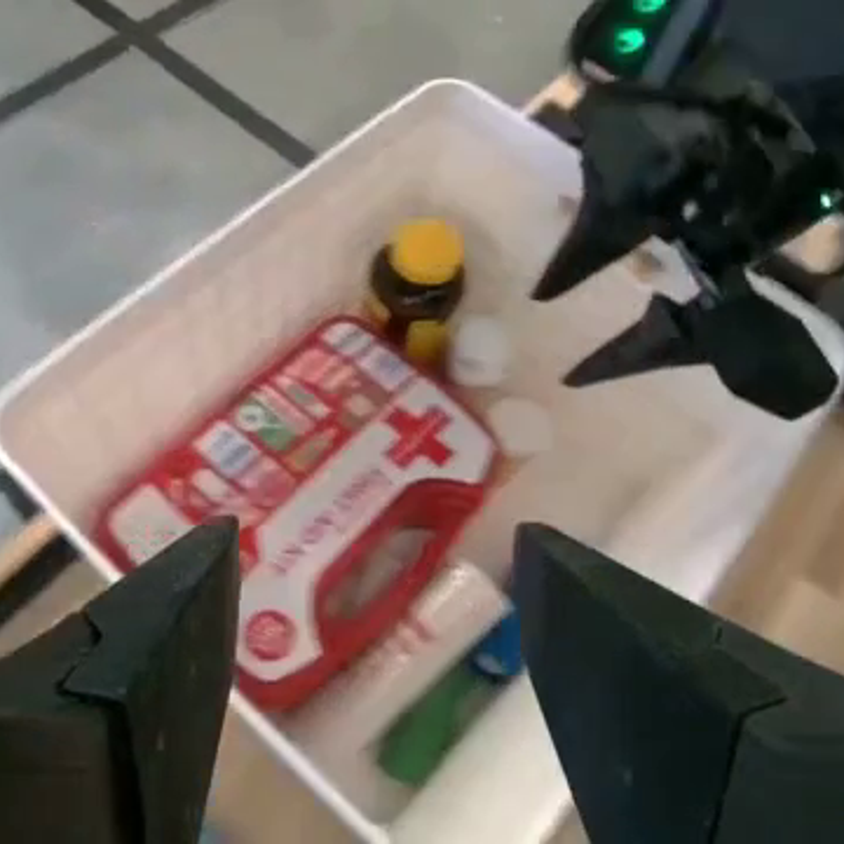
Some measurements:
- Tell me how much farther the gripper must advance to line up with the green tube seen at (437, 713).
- That'd be 0.286 metres.
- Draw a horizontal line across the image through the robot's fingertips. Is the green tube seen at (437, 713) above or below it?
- In the image, the green tube seen at (437, 713) is below the robot's fingertips.
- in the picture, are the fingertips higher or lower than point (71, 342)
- The fingertips are lower in the picture.
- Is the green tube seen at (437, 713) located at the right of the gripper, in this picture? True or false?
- true
